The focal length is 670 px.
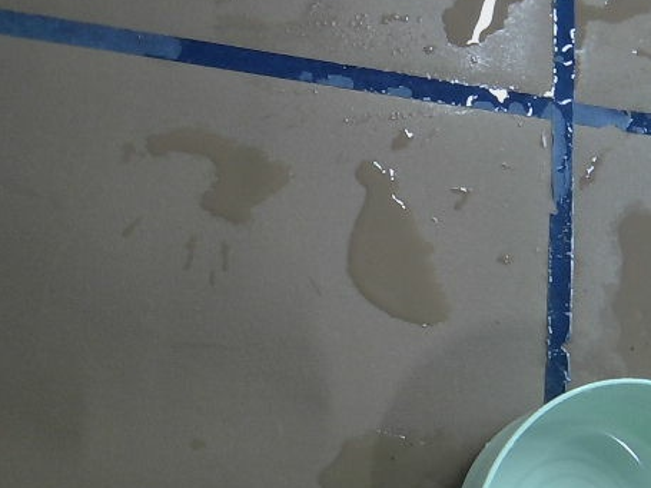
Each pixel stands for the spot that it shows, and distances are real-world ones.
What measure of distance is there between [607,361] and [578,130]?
0.10 m

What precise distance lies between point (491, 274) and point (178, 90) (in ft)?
0.46

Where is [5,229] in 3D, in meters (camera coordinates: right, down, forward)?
(-0.112, -0.005, 0.241)

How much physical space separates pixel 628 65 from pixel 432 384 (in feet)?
0.55

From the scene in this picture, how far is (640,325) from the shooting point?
271mm

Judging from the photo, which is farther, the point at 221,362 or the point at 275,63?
the point at 275,63

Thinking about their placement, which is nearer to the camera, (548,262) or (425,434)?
(425,434)

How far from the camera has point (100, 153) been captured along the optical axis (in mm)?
251

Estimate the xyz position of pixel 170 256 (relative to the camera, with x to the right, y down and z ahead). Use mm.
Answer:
(-56, 5, 248)

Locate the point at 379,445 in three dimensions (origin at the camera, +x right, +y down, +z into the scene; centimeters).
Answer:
(2.0, 7.6, 24.6)

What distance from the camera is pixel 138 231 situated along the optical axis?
0.25 metres

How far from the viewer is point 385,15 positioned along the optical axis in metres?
0.28

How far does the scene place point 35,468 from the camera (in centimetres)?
22.7

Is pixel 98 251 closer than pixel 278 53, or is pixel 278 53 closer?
pixel 98 251

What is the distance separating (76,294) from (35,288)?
1.4 cm

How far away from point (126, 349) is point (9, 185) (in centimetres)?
7.2

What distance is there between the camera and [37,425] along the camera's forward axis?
0.23 metres

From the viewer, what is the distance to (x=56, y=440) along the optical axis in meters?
0.23

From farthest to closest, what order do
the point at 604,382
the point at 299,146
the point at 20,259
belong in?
the point at 299,146 → the point at 20,259 → the point at 604,382

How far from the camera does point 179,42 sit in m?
0.26

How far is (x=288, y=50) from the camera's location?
27.0 centimetres

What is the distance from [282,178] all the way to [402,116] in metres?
0.06

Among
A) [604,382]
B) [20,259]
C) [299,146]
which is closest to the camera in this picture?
[604,382]
